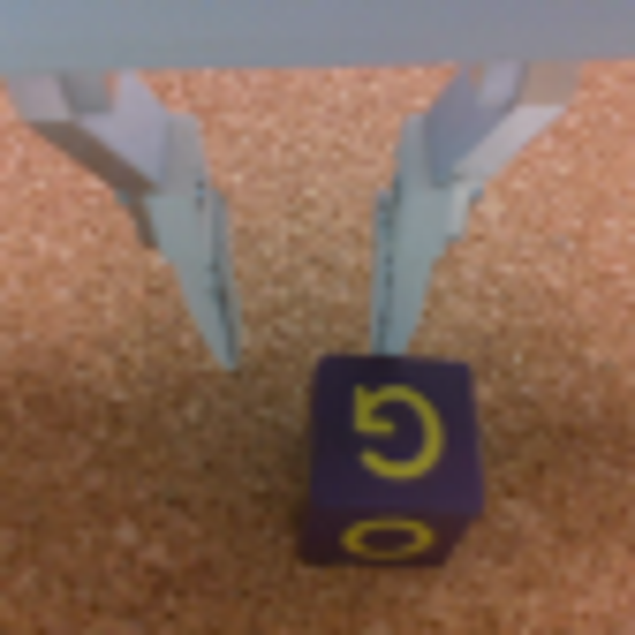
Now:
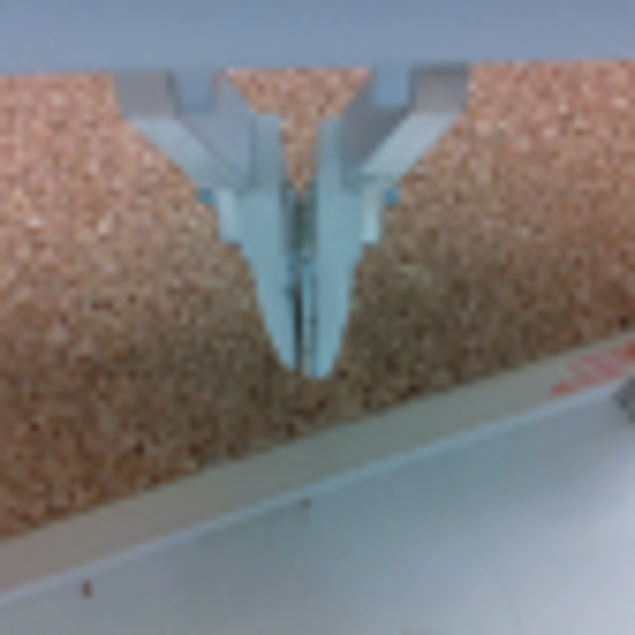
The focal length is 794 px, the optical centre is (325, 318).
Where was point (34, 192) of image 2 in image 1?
[121, 355]
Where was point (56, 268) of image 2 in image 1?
[136, 447]
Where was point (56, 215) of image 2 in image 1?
[142, 385]
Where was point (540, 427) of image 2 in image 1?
out of view
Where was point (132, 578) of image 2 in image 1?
out of view
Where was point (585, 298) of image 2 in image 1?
out of view
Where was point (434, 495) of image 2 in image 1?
out of view
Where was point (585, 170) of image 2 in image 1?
out of view
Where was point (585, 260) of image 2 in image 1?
out of view
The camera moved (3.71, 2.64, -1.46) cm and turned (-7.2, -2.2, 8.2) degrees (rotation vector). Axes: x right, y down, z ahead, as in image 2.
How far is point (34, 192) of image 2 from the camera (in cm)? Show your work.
Same point in image 1: (121, 355)
Lens distortion: small
Without the rotation = (121, 355) rotated by (7.2, 2.2, -8.2) degrees = (153, 282)
Shift in x = 153 - 34 = 119 px
Pixels from centre = 153 - 325 = -172 px
Depth = (focal length * move right - pixels from centre * move ahead) / shift = (794 * 3.71 - (-172) * (-1.46)) / 119 = (2945.74 - 251.12) / 119 = 2694.62 / 119 = 22.6 cm
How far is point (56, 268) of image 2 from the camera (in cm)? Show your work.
Same point in image 1: (136, 447)
Lens distortion: small
Without the rotation = (136, 447) rotated by (7.2, 2.2, -8.2) degrees = (183, 369)
Shift in x = 183 - 56 = 127 px
Pixels from centre = 183 - 325 = -142 px
Depth = (focal length * move right - pixels from centre * move ahead) / shift = (794 * 3.71 - (-142) * (-1.46)) / 127 = (2945.74 - 207.32) / 127 = 2738.42 / 127 = 21.6 cm
